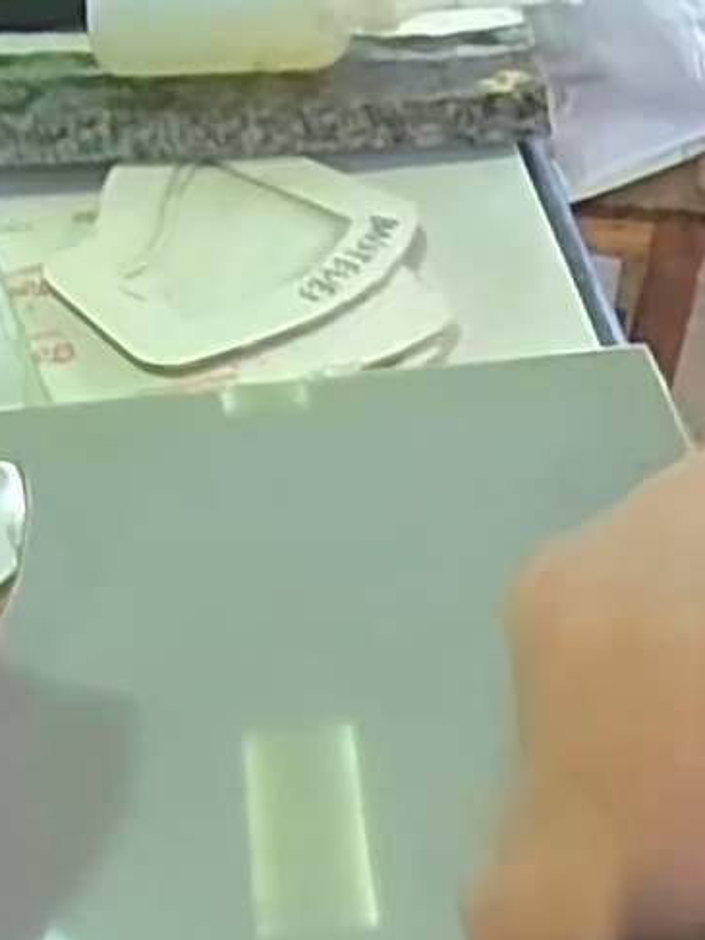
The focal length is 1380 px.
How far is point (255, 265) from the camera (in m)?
0.495
